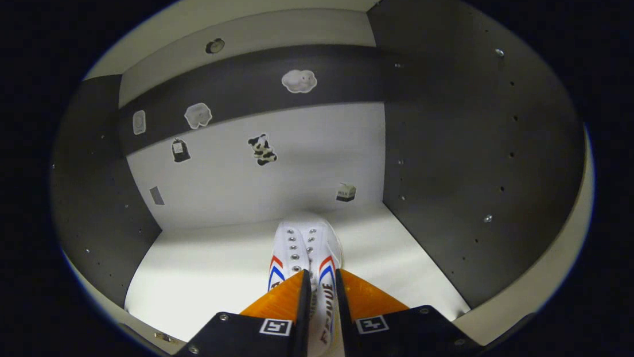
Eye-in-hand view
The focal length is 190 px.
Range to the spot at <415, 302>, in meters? In this image, the depth of the spot at <415, 302> is roughly 0.150 meters.
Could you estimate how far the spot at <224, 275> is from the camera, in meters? The distance between the lens and the spot at <224, 275> is 0.209 meters.
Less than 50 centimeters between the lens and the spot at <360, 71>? yes
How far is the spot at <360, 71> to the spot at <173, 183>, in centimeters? The distance separating the spot at <360, 71> and the spot at <173, 183> is roughly 39.4 centimeters.
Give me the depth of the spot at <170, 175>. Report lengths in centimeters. From the lens, the spot at <170, 175> is about 26.0 centimeters away.
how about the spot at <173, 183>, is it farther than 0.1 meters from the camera yes
